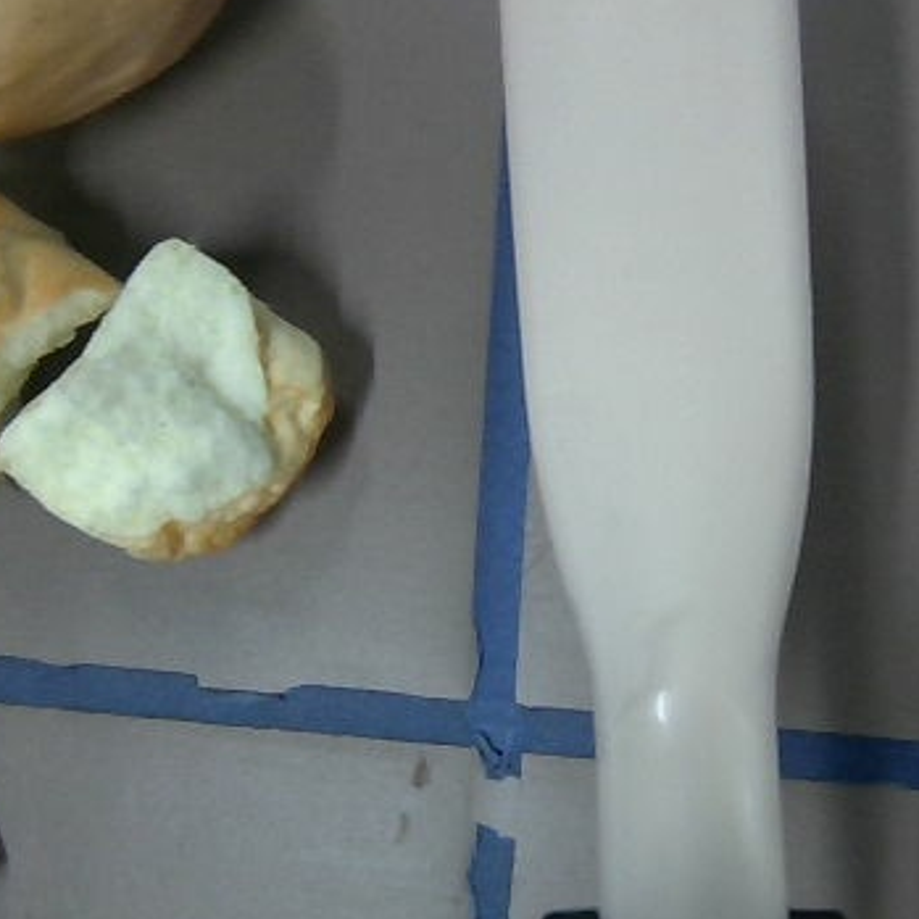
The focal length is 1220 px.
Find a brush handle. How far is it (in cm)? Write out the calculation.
Pixel: (651, 32)
Opposite edges: (556, 550), (796, 538)
Span in pixels = √((796 − 556)² + (550 − 538)²) = 240 px
Actual span ≈ 3.2 cm
Distance from the camera = focal length × actual span / span in pixels = 1220 × 3.2 / 240 = 16.3 cm
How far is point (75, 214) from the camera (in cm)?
24.9
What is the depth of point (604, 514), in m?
0.158
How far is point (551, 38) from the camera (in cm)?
16.3
